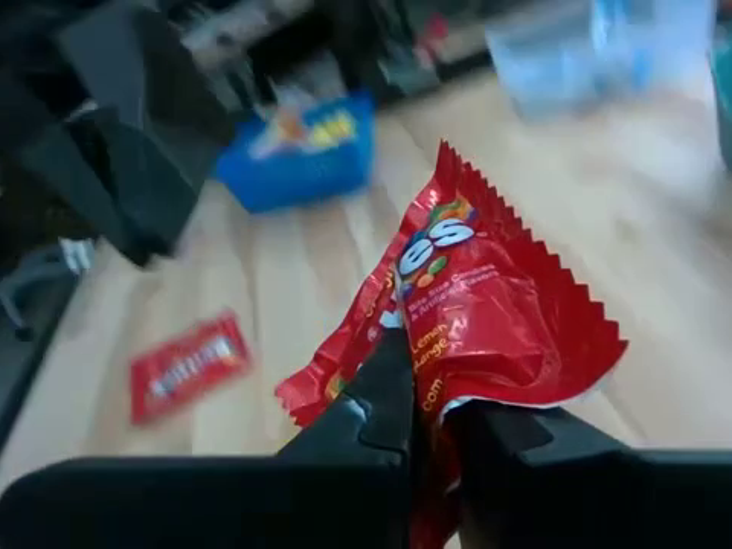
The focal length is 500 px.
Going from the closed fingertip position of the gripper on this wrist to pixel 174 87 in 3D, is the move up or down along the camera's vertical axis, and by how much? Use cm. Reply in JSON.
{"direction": "up", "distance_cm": 8.0}

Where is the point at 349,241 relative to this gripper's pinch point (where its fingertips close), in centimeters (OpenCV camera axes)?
(-2.8, -4.5, 30.7)

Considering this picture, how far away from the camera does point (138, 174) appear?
0.431ft

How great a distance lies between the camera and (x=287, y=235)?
458 millimetres

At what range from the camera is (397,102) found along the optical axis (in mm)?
626

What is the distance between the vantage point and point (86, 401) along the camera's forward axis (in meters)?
0.36

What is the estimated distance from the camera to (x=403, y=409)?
70 millimetres

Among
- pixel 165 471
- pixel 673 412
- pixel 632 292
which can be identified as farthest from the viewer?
pixel 632 292

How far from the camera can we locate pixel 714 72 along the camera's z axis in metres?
0.31

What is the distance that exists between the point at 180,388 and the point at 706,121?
1.478 ft

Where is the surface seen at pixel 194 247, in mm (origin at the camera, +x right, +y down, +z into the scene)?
(-169, -26, 498)

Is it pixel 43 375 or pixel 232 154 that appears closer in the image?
pixel 43 375

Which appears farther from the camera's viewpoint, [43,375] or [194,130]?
[43,375]

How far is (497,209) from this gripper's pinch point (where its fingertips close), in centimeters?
3.4

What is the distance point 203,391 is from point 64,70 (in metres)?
0.22

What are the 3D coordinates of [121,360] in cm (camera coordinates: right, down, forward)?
(-18.7, 6.6, 38.6)

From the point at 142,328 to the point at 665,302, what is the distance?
0.38m

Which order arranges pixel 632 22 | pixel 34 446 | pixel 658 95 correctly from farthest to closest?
pixel 632 22, pixel 658 95, pixel 34 446

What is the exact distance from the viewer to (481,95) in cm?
57.3

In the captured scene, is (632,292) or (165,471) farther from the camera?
(632,292)

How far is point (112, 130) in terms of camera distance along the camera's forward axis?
0.14m

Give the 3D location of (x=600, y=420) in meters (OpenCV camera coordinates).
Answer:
(0.110, 0.068, 0.228)

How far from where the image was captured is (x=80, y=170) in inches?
5.37

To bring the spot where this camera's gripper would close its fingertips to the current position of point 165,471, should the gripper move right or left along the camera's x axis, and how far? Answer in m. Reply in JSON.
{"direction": "left", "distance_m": 0.029}

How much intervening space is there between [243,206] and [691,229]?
412mm

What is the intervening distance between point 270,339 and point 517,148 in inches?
11.03

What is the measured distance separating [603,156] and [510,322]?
37.1cm
